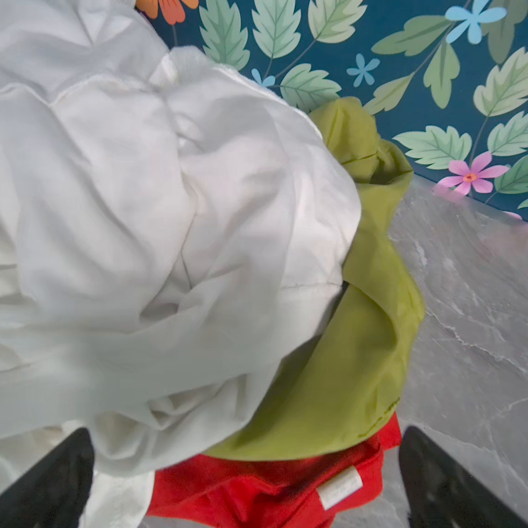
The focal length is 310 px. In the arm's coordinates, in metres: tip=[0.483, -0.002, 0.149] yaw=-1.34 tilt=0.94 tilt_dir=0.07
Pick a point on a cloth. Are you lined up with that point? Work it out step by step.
Cloth: at (255, 496)
Going straight down, the gripper lands at: (223, 442)
Gap right in the image ≈ 0.026 m
Gap up in the image ≈ -0.028 m
Image right, in the arm's axes = (cos(yaw), sin(yaw)) = (cos(-1.34), sin(-1.34)) = (0.229, -0.973)
Image up, in the arm's axes = (-sin(yaw), cos(yaw)) = (0.973, 0.229)
Move = gap right × image right + gap up × image up = 0.026 × (0.229, -0.973) + (-0.028) × (0.973, 0.229) = (-0.021, -0.032) m
New position = tip + move = (0.483, -0.002) + (-0.021, -0.032) = (0.462, -0.034) m
Length of the move = √((-0.021)² + (-0.032)²) = 0.038 m
Lined up (within 0.02 m)? 0.038 ≥ 0.02, so no
